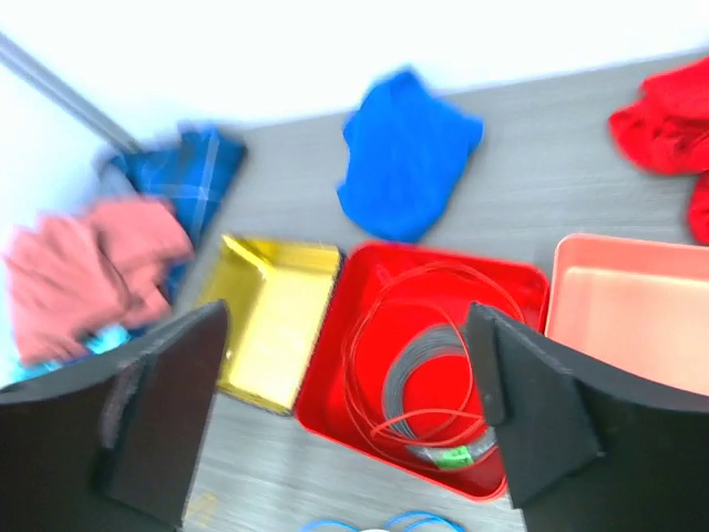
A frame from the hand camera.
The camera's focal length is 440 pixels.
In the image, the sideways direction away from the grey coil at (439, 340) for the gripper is left.
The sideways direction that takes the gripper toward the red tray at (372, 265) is right.
